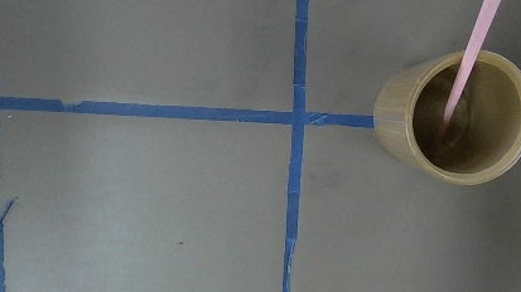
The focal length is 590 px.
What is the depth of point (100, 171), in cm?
48.3
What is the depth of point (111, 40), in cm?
46.3
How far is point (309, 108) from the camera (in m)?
0.481
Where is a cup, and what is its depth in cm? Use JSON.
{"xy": [488, 135], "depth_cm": 42.5}
